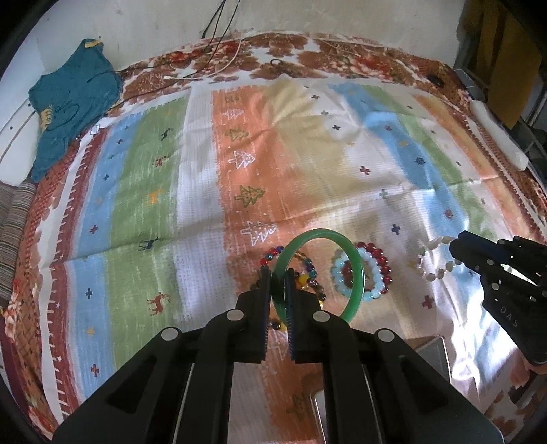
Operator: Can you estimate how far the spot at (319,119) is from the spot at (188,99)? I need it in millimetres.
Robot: 315
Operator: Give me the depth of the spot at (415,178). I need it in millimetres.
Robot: 315
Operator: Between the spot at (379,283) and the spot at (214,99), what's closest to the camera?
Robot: spot at (379,283)
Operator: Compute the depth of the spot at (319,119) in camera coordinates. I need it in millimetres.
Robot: 379
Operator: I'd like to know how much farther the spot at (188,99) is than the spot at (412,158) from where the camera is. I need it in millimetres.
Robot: 68
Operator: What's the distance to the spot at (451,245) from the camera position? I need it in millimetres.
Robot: 142
